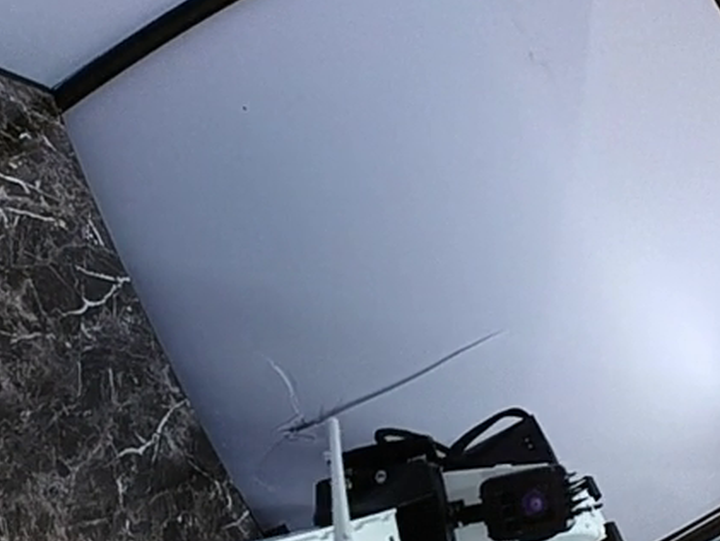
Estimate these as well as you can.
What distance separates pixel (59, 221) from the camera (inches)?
24.3

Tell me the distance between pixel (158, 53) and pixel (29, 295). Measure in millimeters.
457

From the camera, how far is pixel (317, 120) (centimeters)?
78.0

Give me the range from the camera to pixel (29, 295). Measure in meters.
0.506

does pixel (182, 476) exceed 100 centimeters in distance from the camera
no

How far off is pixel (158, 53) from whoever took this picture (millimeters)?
803

